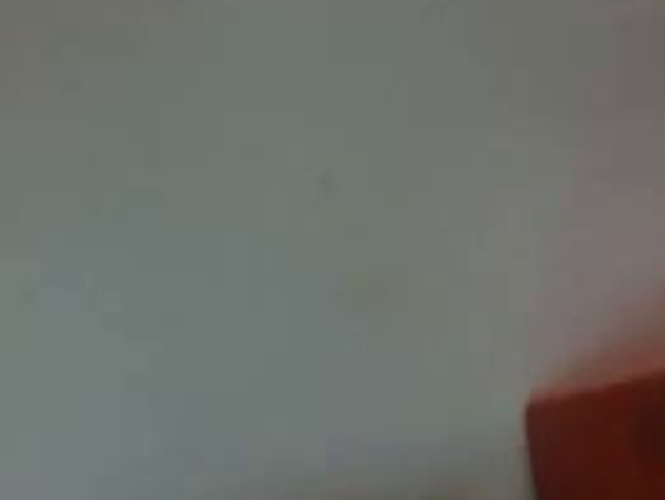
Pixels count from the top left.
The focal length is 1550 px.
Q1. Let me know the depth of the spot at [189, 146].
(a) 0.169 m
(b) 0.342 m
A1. a

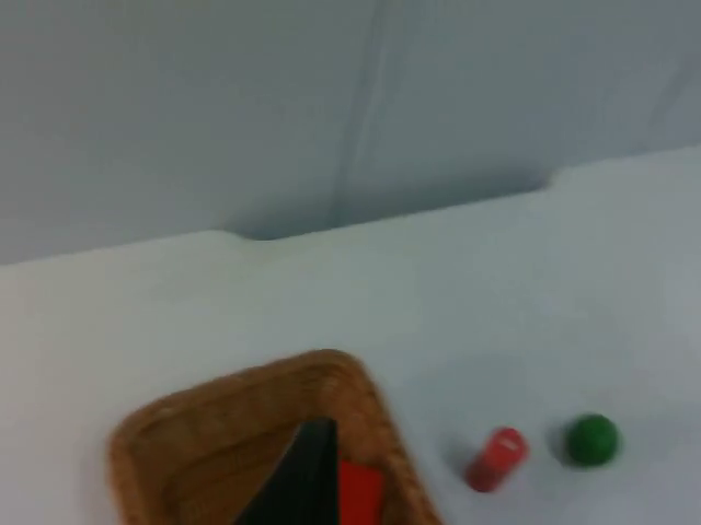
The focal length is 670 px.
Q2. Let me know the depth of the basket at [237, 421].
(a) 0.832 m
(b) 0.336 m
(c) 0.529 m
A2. c

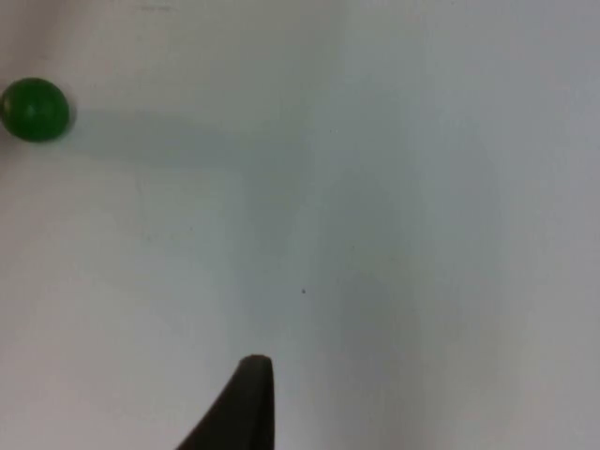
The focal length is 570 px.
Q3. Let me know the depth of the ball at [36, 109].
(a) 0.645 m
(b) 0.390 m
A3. b

